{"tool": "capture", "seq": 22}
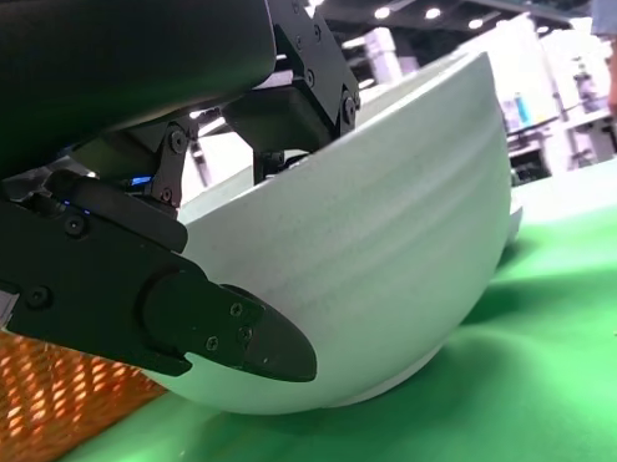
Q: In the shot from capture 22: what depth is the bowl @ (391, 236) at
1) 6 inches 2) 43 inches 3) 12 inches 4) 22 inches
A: 1
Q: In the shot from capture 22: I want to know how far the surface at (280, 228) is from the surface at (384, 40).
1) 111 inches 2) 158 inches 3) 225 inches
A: 1
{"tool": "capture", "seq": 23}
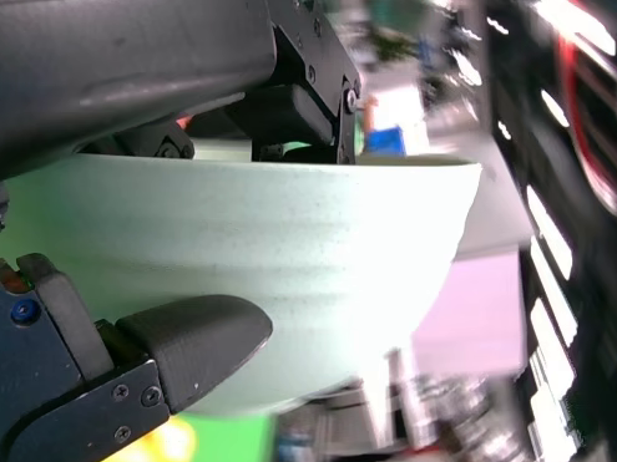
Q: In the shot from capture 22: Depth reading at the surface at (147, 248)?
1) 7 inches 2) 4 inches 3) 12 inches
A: 2
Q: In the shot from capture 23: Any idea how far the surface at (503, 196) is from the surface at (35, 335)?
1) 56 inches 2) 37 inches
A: 1
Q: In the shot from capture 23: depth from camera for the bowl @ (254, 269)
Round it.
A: 4 inches.
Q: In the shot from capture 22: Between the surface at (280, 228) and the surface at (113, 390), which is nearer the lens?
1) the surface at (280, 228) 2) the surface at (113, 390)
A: 1
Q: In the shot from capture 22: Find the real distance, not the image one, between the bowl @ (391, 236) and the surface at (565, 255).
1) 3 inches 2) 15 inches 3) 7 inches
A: 3
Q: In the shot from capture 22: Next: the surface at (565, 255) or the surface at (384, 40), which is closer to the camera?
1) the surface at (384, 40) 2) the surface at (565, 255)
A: 2
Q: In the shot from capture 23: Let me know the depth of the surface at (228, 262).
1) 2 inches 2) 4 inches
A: 2
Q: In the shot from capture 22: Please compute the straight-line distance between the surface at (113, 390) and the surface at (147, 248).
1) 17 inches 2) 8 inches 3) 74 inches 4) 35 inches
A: 2
